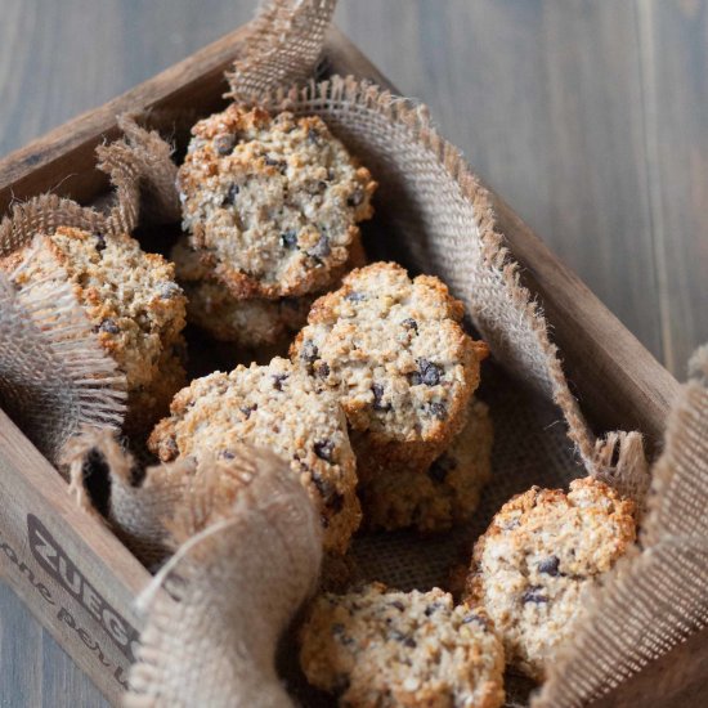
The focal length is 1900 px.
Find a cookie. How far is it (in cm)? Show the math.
Location: (394, 363)
Opposite edges: (361, 268), (428, 466)
Apparent size = sqrt((428 - 361)^2 + (466 - 268)^2) = 209 px
Real size ≈ 6.2 cm
Distance from the camera = focal length * real size / apparent size = 1900 * 6.2 / 209 = 56.4 cm
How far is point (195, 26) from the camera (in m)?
0.77
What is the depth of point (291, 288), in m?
0.58
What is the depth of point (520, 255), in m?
0.59
